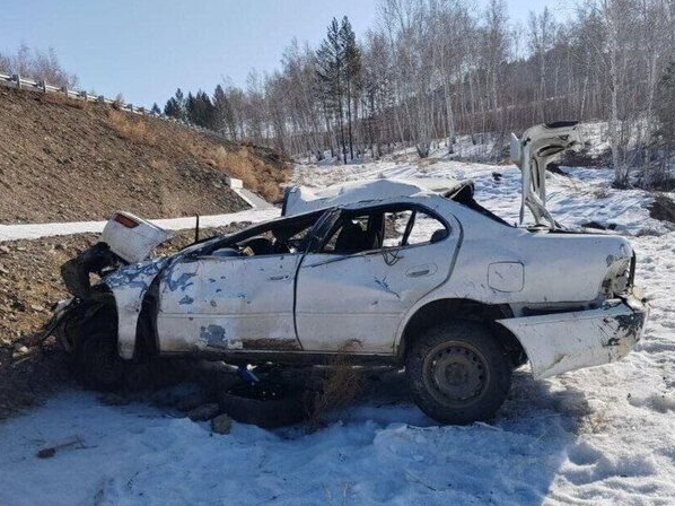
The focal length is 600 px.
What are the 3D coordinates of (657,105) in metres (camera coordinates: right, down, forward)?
(16.10, -7.40, 30.69)

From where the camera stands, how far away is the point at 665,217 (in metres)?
19.0

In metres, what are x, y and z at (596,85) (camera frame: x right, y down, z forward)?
(19.90, -12.86, 46.82)

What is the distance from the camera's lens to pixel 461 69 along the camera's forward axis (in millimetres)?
48483

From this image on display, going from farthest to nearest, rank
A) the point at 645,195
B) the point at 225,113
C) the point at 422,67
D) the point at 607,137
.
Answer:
1. the point at 225,113
2. the point at 422,67
3. the point at 607,137
4. the point at 645,195

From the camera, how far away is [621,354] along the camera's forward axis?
4072mm

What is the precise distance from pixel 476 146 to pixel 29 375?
44048mm

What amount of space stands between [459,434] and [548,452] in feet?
1.87

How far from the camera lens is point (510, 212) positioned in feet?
58.0

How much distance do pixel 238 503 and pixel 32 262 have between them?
5812 millimetres

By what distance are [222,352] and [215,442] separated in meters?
0.81

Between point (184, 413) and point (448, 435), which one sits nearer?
point (448, 435)

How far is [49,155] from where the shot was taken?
53.6ft

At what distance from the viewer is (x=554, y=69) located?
58350 millimetres

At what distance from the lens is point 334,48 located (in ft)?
169

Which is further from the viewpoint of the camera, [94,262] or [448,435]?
[94,262]

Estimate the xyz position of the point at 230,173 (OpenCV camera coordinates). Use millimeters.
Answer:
(-4437, -3297, 24848)

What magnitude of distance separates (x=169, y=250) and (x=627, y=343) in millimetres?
8705

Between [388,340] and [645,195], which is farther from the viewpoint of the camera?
[645,195]

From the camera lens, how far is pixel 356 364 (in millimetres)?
4638

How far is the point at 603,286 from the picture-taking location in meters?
4.16

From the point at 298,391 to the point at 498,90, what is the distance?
5235 centimetres

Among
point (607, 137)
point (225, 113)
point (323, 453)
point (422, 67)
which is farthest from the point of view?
point (225, 113)
